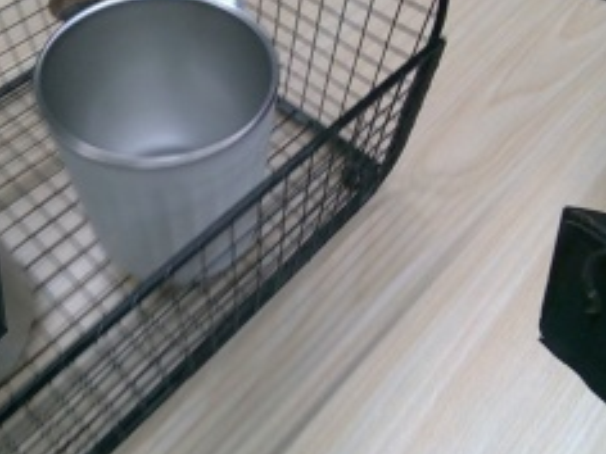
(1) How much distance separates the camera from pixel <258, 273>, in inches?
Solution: Around 10.5 in.
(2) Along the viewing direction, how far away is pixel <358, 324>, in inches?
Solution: That's 10.7 in.
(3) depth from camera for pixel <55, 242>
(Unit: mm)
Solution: Pixel <55, 242> sits about 270 mm away.
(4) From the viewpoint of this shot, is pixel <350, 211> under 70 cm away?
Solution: Yes
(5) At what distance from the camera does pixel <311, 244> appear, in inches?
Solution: It's about 11.0 in away.
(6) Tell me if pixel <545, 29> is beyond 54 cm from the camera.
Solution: No
